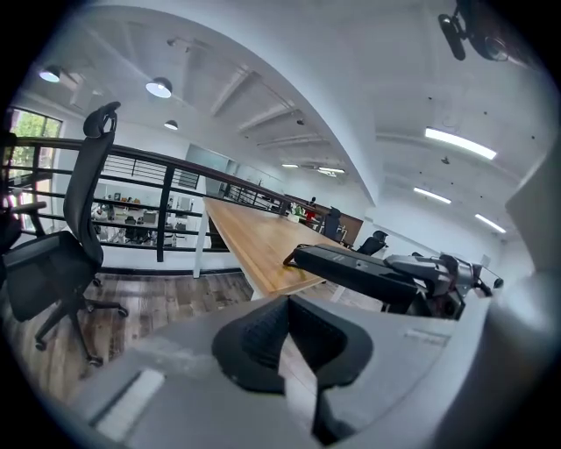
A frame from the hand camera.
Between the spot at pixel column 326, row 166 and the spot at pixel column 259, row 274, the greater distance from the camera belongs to the spot at pixel column 326, row 166.
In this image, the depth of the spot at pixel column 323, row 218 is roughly 2.67m.
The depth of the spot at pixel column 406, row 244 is 3.67m.
